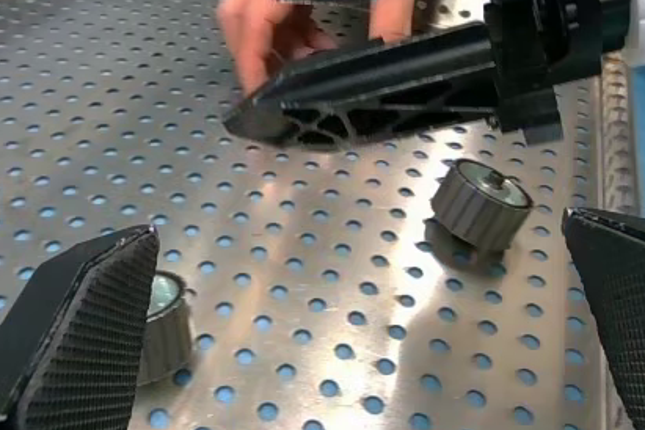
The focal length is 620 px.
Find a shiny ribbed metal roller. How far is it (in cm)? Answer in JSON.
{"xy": [481, 204], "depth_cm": 23.2}
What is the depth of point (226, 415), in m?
0.190
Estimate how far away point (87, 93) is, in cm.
32.0
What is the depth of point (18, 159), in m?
0.277
